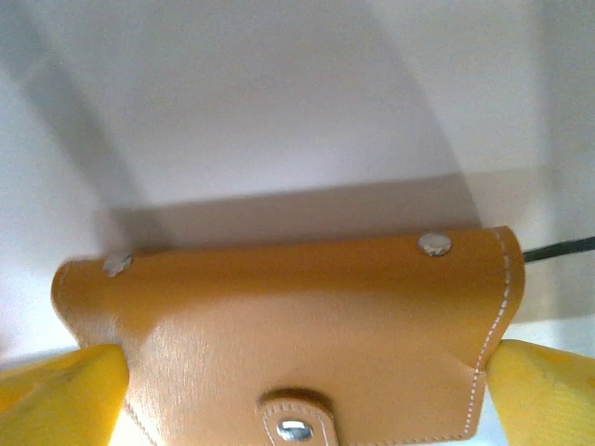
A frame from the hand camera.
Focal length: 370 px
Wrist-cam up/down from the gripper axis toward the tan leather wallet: up
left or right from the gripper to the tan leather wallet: right
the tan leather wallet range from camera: 8.5cm
